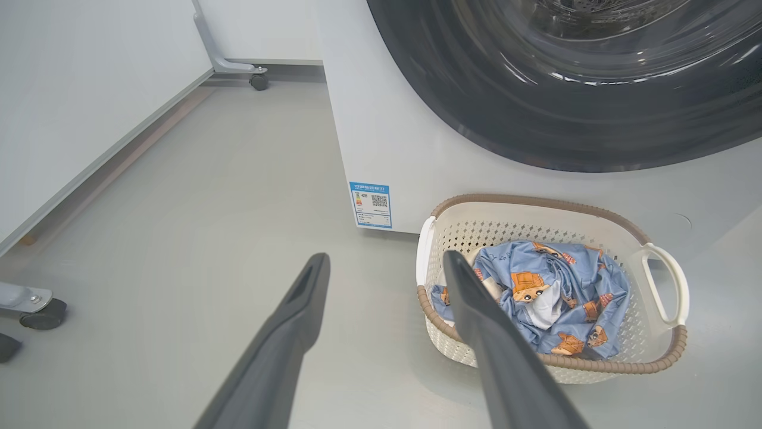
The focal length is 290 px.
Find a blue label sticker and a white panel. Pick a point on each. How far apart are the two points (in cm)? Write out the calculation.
Blue label sticker: pixel (371, 205), depth ≈ 48.2 cm
White panel: pixel (90, 90), depth ≈ 59.6 cm
Difference in the image plane ≈ 65.6 cm
Depth difference = 59.6 − 48.2 = 11.4 cm
Distance = √(difference in the image plane² + depth difference²) = √(65.6² + 11.4²) = 66.6 cm
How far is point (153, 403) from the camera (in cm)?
39.0
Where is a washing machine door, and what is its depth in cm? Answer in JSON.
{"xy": [536, 114], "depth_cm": 28.0}
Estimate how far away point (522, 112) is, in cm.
28.1
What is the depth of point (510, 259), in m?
0.39
